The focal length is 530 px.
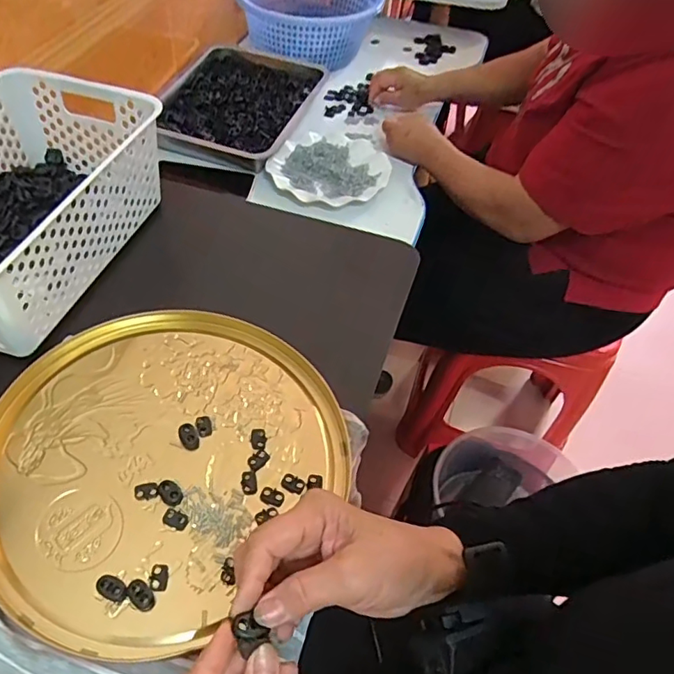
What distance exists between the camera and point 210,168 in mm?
861

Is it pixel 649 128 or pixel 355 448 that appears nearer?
pixel 355 448

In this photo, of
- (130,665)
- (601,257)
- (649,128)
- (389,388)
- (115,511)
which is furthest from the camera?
(389,388)

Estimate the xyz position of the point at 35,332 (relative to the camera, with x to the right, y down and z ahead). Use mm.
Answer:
(-277, -4, 456)

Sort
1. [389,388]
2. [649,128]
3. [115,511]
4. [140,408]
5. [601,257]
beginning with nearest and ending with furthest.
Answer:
[115,511], [140,408], [649,128], [601,257], [389,388]

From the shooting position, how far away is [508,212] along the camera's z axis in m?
0.774

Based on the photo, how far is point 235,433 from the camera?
436mm

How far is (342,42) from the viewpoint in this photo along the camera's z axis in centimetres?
109.0

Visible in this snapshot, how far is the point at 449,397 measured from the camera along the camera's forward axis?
1169 millimetres

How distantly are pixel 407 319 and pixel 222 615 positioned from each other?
0.686 meters

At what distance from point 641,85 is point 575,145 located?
0.079 m

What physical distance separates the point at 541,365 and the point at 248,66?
0.787m

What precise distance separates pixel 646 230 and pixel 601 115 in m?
0.167

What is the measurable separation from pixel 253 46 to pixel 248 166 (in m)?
0.405

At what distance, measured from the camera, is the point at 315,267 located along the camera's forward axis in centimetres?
66.5

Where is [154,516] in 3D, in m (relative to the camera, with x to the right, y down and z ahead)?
(-0.140, 0.138, 0.379)

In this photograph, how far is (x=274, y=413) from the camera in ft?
1.482

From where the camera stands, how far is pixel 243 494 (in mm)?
401

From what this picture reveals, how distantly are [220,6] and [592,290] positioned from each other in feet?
2.799

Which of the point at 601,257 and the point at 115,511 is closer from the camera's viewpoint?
the point at 115,511

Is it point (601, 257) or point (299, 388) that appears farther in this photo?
point (601, 257)

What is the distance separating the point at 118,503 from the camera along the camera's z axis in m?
0.382

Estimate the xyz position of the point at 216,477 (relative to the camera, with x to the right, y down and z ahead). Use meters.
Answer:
(-0.098, 0.114, 0.407)
